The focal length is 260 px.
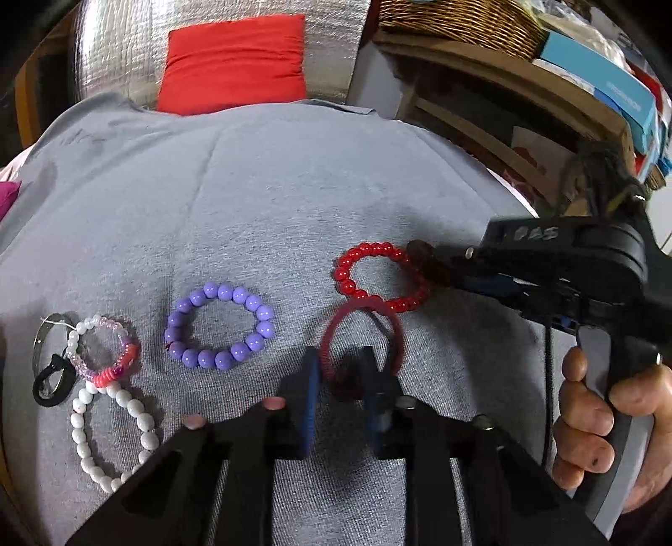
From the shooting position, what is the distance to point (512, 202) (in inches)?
13.05

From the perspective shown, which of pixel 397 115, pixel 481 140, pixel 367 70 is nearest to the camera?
pixel 481 140

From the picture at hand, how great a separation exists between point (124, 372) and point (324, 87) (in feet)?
3.081

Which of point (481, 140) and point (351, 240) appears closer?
point (351, 240)

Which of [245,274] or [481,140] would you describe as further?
[481,140]

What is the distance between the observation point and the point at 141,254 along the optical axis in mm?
147

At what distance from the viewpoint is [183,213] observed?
0.582 feet

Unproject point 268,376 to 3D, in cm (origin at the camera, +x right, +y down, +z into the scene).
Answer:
(-3.3, 4.4, 11.9)

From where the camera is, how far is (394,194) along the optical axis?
0.240 metres

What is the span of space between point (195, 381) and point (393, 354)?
0.349ft

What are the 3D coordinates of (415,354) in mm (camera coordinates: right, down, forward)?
(46, 39, 141)

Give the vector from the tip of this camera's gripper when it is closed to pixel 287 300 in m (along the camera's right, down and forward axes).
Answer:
(-0.028, -0.027, 0.016)

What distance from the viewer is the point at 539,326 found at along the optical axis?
0.577ft

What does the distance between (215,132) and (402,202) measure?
11.29 inches

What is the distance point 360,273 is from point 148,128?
0.443 m

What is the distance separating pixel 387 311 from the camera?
5.91 inches

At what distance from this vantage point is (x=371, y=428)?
2.95 inches

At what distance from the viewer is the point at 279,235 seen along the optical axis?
0.176 m

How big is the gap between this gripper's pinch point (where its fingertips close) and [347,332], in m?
0.017

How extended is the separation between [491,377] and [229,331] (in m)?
0.163

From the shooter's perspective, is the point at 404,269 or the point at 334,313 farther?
the point at 404,269

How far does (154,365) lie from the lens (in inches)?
4.27

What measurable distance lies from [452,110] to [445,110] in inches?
3.07

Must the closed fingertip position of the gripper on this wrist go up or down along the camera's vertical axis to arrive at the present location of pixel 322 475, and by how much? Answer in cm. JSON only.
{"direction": "down", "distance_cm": 5.0}

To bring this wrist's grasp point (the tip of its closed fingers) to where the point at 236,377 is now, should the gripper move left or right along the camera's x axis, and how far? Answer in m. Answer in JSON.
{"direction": "left", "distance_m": 0.049}

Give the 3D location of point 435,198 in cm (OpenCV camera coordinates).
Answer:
(10.9, -9.9, 25.5)

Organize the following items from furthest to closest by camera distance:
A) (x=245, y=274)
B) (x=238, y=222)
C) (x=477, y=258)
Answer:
1. (x=238, y=222)
2. (x=245, y=274)
3. (x=477, y=258)
